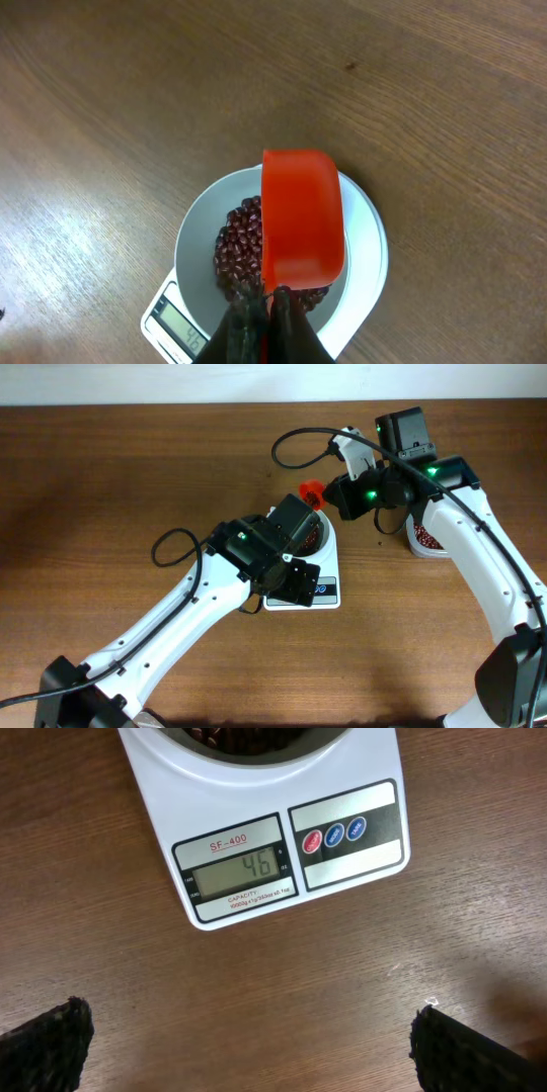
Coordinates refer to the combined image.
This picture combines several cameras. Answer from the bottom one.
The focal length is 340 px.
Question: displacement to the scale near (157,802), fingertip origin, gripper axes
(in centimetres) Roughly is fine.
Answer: It needs 6 centimetres left, 4 centimetres up and 13 centimetres forward.

